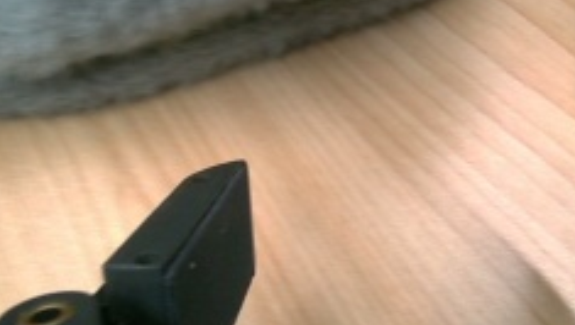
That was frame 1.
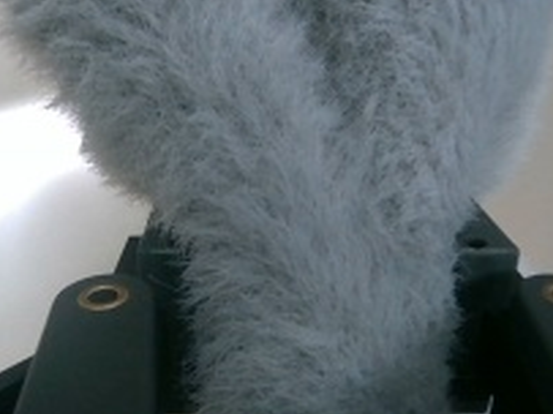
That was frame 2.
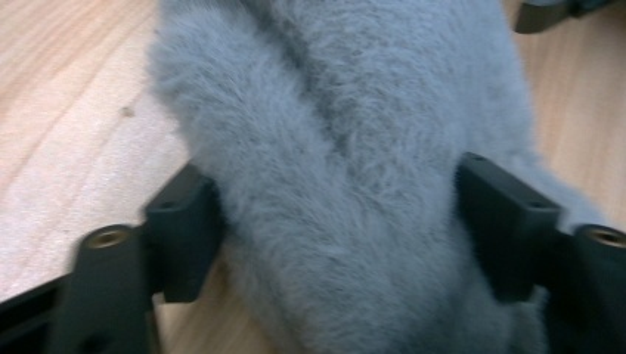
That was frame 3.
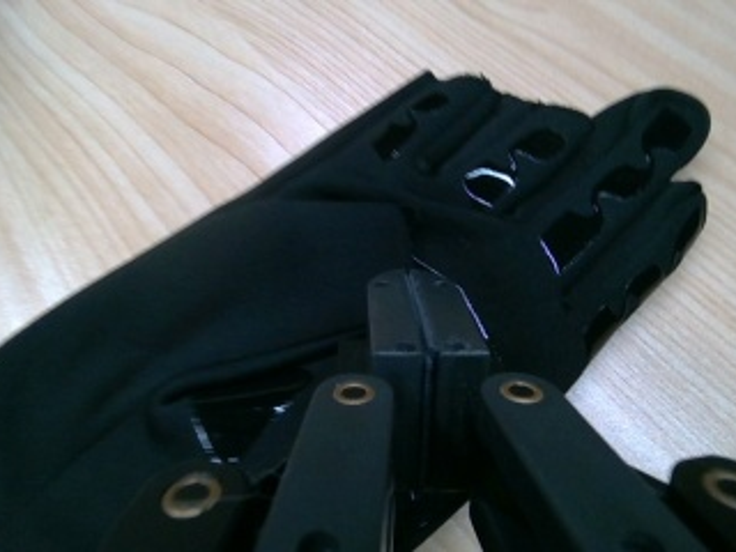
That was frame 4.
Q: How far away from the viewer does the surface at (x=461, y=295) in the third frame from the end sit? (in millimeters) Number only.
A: 84
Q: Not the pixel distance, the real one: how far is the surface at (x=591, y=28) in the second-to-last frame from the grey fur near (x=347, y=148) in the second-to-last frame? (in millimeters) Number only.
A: 215
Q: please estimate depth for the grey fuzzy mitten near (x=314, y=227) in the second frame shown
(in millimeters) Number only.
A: 80
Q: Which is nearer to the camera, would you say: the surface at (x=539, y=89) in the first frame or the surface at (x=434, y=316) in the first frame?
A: surface at (x=434, y=316) in the first frame
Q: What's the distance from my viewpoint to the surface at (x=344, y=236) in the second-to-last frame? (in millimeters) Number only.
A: 81
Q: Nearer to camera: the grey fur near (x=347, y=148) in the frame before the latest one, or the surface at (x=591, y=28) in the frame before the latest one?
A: grey fur near (x=347, y=148) in the frame before the latest one
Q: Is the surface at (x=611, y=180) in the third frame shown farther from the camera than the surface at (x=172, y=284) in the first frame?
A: yes
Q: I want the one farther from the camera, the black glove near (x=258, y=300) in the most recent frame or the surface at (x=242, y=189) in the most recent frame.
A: surface at (x=242, y=189) in the most recent frame
